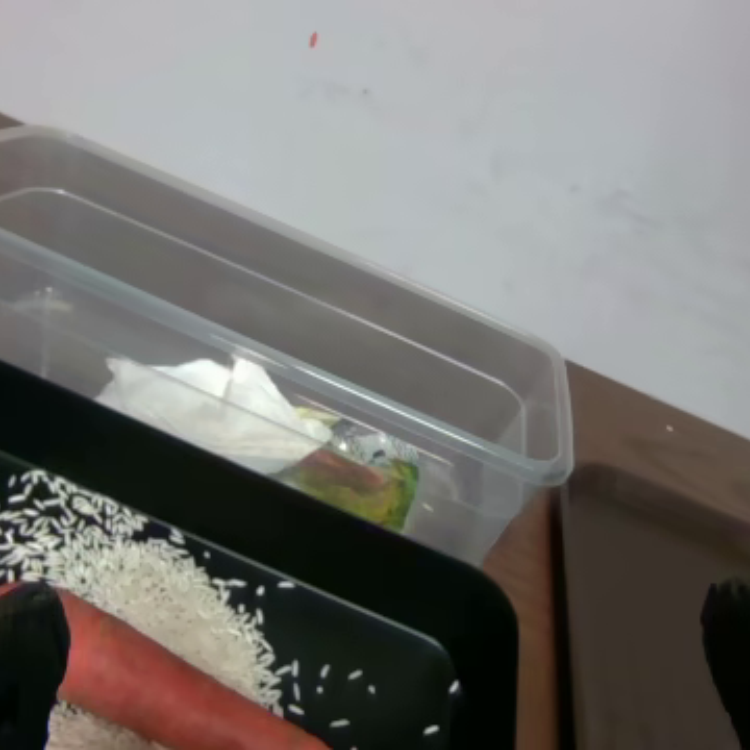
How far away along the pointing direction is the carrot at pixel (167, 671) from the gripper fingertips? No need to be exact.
0.08 metres.
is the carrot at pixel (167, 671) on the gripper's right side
No.
